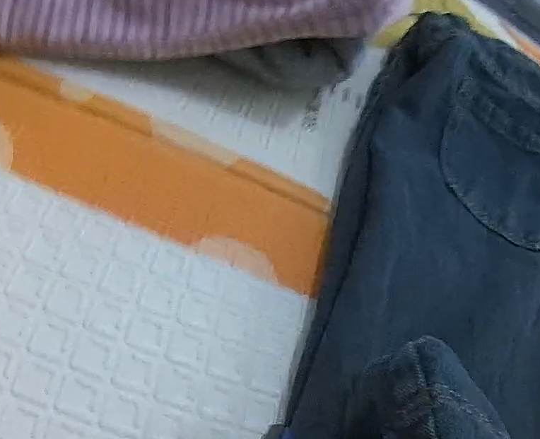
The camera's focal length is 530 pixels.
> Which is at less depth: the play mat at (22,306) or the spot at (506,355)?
play mat at (22,306)
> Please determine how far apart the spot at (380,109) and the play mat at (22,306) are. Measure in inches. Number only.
9.6
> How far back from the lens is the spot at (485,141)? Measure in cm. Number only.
36.4
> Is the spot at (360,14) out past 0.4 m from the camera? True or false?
false
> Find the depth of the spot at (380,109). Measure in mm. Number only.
335
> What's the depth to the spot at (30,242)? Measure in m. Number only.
0.198
